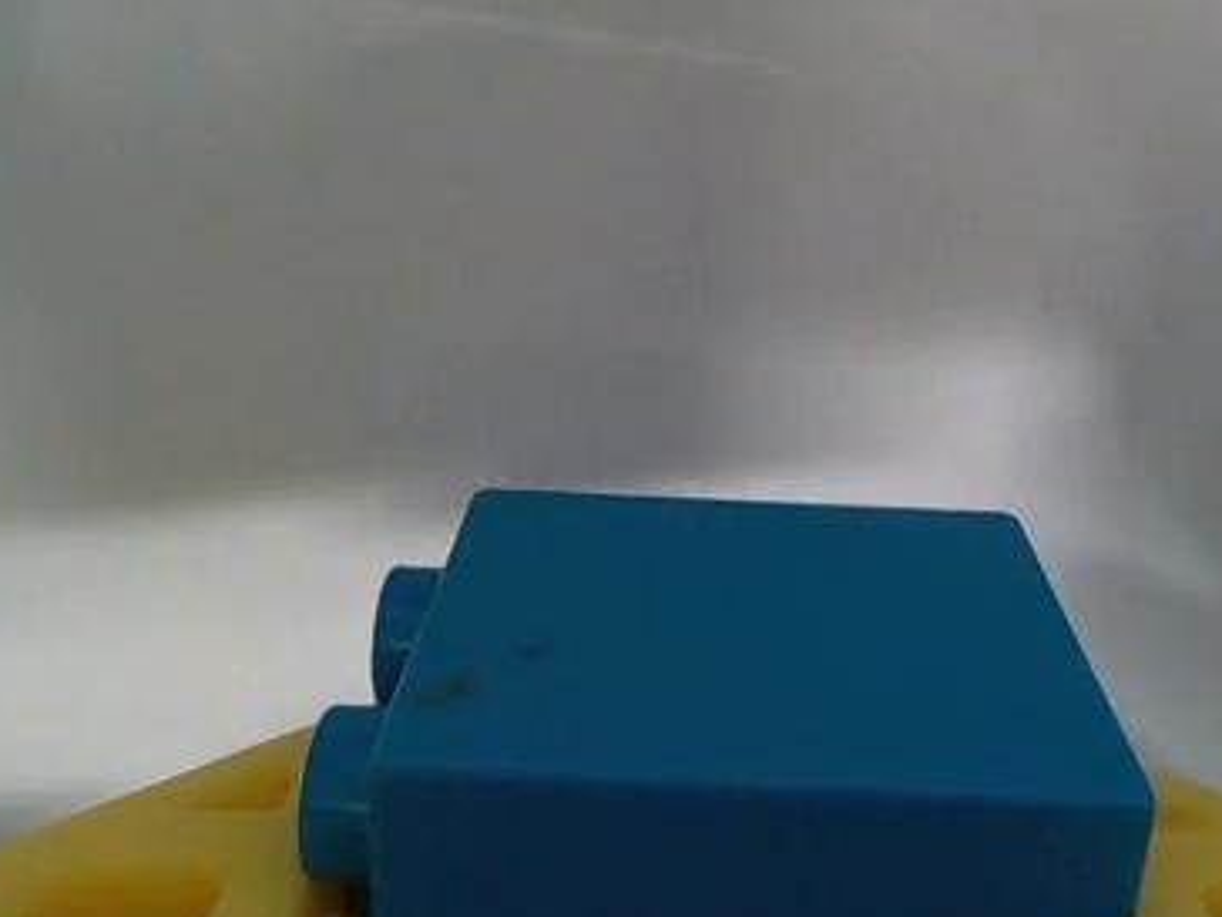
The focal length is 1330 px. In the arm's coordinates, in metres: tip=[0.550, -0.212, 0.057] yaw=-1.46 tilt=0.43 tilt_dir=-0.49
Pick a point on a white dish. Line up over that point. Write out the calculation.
White dish: at (652, 15)
Where the gripper would land: (704, 809)
Gap right in the image ≈ 0.003 m
Gap up in the image ≈ 0.059 m
Image right, in the arm's axes = (cos(yaw), sin(yaw)) = (cos(-1.46), sin(-1.46)) = (0.111, -0.994)
Image up, in the arm's axes = (-sin(yaw), cos(yaw)) = (0.994, 0.111)
Move = gap right * image right + gap up * image up = 0.003 * (0.111, -0.994) + 0.059 * (0.994, 0.111) = (0.059, 0.004) m
Goal = tip + move = (0.550, -0.212) + (0.059, 0.004) = (0.609, -0.208) m
Length of the move = sqrt(0.059^2 + 0.004^2) = 0.059 m
Lined up to begin with (within 0.02 m)? 0.059 >= 0.02, so no
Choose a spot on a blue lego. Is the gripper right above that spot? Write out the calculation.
Blue lego: at (753, 807)
Where the gripper would land: (704, 809)
Gap right in the image ≈ -0.005 m, after correcting for the viewing angle (in raw pixels, the point is right of the landing spot)
Gap up in the image ≈ 0.015 m
Image right, in the arm's axes = (cos(yaw), sin(yaw)) = (cos(-1.46), sin(-1.46)) = (0.111, -0.994)
Image up, in the arm's axes = (-sin(yaw), cos(yaw)) = (0.994, 0.111)
Move = gap right * image right + gap up * image up = -0.005 * (0.111, -0.994) + 0.015 * (0.994, 0.111) = (0.014, 0.007) m
Goal = tip + move = (0.550, -0.212) + (0.014, 0.007) = (0.564, -0.205) m
Length of the move = sqrt(0.014^2 + 0.007^2) = 0.016 m
Lined up (within 0.02 m)? 0.016 < 0.02, so yes
